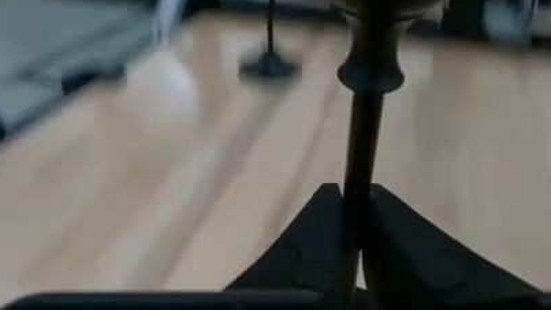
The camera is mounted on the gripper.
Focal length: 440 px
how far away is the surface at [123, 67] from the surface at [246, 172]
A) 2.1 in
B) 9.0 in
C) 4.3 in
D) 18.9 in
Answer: B)
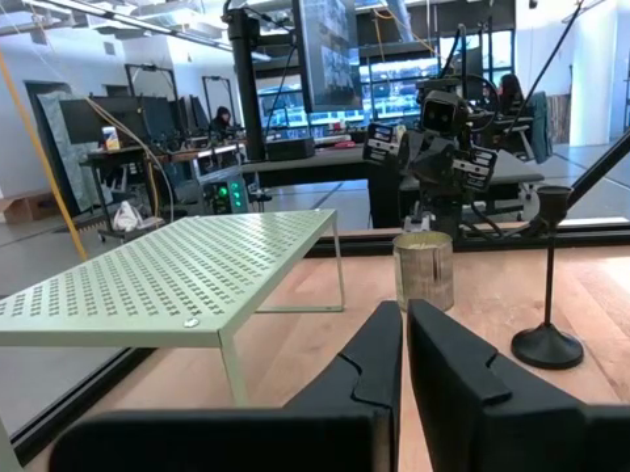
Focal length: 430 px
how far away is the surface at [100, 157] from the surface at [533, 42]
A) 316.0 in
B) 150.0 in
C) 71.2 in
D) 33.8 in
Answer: B)
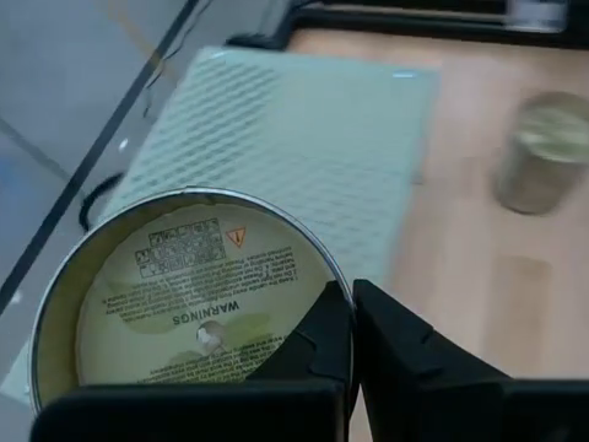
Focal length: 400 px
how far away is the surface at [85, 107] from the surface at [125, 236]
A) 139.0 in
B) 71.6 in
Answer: B)
